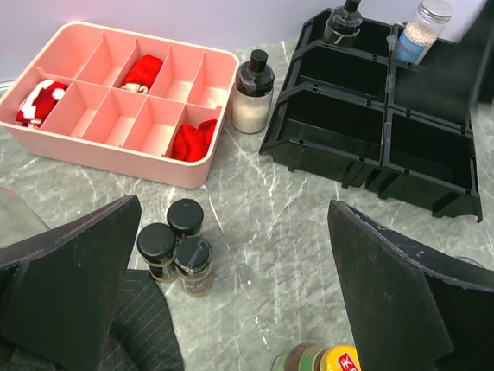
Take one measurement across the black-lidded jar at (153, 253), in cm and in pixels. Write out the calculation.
True size: about 3.4 cm
Opposite edges: (140, 254), (172, 252)
Size in pixels = sqrt((172 - 140)^2 + (254 - 252)^2) = 32 px
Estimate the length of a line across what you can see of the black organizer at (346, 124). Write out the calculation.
True size: about 31.7 cm
Opposite edges: (286, 78), (472, 138)
Size in pixels = sqrt((472 - 286)^2 + (138 - 78)^2) = 195 px
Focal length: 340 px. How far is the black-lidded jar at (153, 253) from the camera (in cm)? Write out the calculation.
Depth = focal length * true size / size in pixels = 340 * 3.4 / 32 = 36.1 cm
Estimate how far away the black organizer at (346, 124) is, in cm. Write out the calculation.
Depth = focal length * true size / size in pixels = 340 * 31.7 / 195 = 55.3 cm
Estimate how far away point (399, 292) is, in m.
0.079
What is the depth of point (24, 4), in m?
0.517
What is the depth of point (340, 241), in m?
0.129
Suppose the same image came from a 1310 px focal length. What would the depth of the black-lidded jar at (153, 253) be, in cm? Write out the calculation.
Depth = focal length * true size / size in pixels = 1310 * 3.4 / 32 = 139.2 cm
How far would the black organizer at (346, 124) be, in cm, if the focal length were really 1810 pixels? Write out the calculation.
Depth = focal length * true size / size in pixels = 1810 * 31.7 / 195 = 294.2 cm
